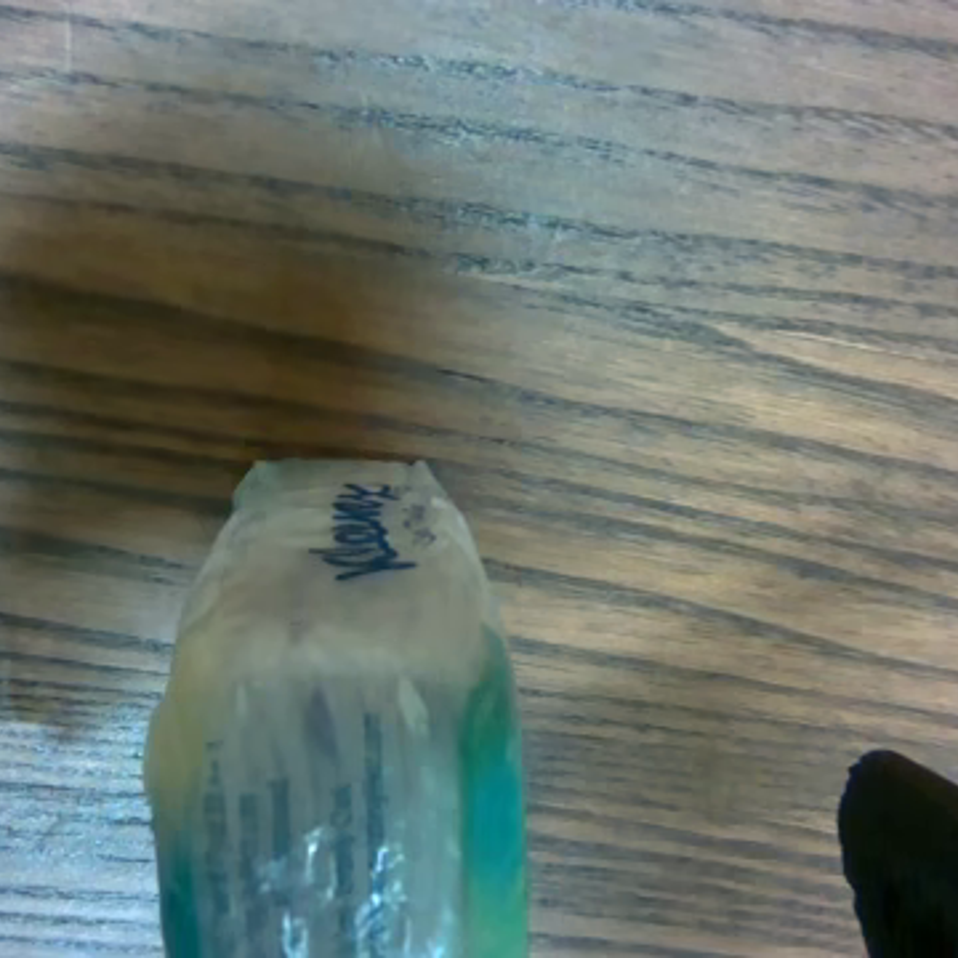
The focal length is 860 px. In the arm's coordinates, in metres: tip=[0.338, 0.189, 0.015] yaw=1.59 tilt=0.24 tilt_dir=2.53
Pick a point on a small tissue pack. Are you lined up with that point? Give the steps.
Small tissue pack: at (344, 719)
Spot straight below the gripper: (405, 697)
Error right in the picture: about -0.010 m
Error up in the picture: about 0.025 m (as if seen from straight overhead; perspective puts the point's pixel below the landing spot)
Picture right, in the arm's axes = (cos(yaw), sin(yaw)) = (cos(1.59), sin(1.59)) = (-0.019, 1.000)
Picture up, in the arm's axes = (-sin(yaw), cos(yaw)) = (-1.000, -0.019)
Move = error right * picture right + error up * picture up = -0.010 * (-0.019, 1.000) + 0.025 * (-1.000, -0.019) = (-0.025, -0.010) m
Target = tip + move = (0.338, 0.189) + (-0.025, -0.010) = (0.313, 0.179) m
Distance to move = sqrt((-0.025)^2 + (-0.010)^2) = 0.027 m
Lined up (within 0.02 m)? 0.027 >= 0.02, so no
